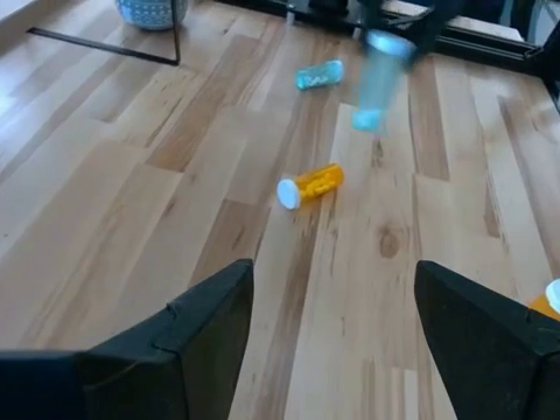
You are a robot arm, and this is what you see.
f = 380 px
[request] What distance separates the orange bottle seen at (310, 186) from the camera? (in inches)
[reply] 13.7 in
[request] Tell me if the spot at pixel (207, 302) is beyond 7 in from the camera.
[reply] nope
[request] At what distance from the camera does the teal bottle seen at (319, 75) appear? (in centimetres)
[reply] 47.7 cm
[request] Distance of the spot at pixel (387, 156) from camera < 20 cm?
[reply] nope
